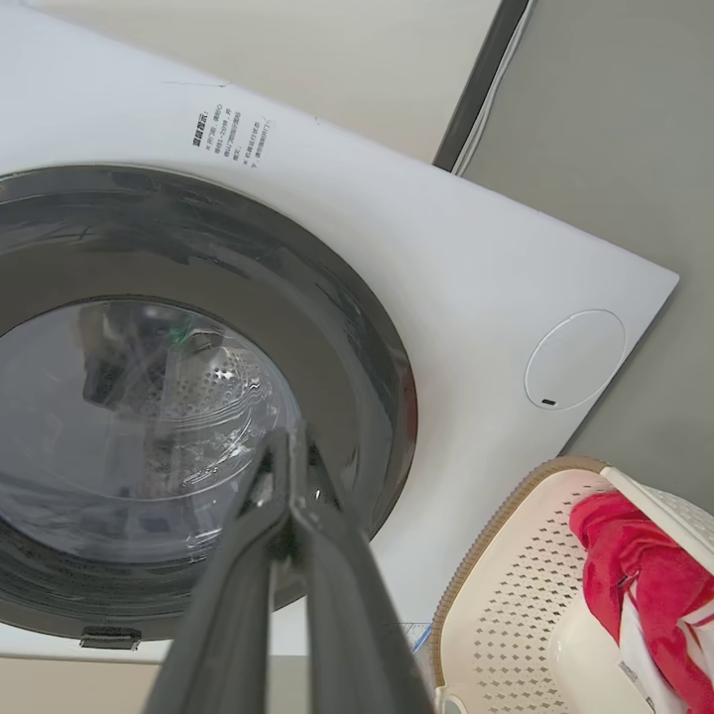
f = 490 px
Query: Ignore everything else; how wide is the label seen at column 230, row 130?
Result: about 3.2 centimetres
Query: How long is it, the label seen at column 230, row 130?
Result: about 4.7 centimetres
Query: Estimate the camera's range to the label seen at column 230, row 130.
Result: about 31.4 centimetres
